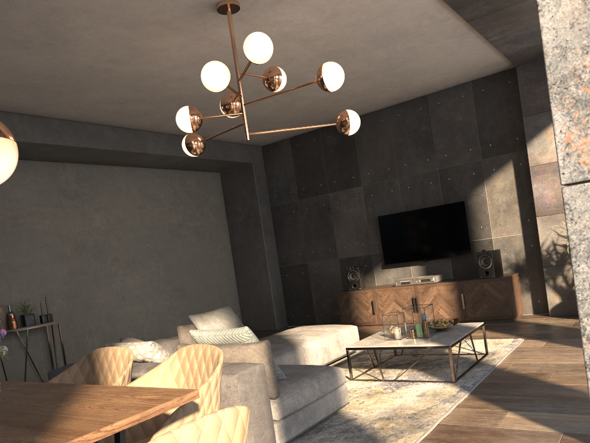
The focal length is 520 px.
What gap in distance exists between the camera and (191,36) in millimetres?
4410

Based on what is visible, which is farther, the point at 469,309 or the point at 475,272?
the point at 475,272

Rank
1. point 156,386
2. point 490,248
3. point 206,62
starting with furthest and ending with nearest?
point 490,248
point 206,62
point 156,386

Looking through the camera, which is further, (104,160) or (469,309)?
(104,160)

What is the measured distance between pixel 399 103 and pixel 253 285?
145 inches

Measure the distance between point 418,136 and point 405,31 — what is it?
2501 millimetres

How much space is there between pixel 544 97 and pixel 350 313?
3649mm

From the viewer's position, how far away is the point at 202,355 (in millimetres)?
2266

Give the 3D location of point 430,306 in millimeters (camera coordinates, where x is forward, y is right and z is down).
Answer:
(4431, 1160, 725)

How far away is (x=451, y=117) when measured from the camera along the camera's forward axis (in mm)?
7022

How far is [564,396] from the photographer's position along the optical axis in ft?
10.9

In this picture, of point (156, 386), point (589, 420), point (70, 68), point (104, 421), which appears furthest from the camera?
point (70, 68)

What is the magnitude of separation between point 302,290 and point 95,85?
4.60 meters

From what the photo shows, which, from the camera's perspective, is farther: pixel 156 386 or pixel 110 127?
pixel 110 127

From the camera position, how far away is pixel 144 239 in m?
7.52

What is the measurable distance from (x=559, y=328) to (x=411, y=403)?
271 centimetres

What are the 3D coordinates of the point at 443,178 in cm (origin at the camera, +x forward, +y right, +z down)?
(710, 200, -58)

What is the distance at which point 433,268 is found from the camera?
720 centimetres

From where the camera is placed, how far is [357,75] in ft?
19.7

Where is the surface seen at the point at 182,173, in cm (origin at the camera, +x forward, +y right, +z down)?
(834, -177, -75)

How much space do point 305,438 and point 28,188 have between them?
4.81 metres

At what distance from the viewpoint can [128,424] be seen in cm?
148

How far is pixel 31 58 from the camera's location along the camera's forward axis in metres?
4.37
